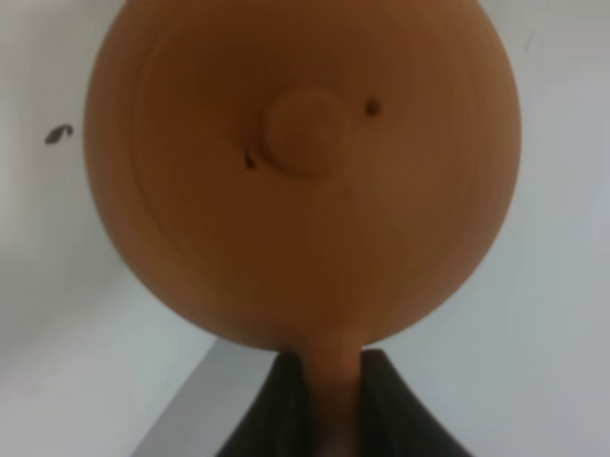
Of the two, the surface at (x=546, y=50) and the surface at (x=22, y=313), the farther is the surface at (x=546, y=50).
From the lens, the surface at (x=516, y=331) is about 37 centimeters away.
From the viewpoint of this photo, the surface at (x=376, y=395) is 10 centimeters away.
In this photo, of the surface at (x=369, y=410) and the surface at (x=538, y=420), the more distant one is the surface at (x=538, y=420).
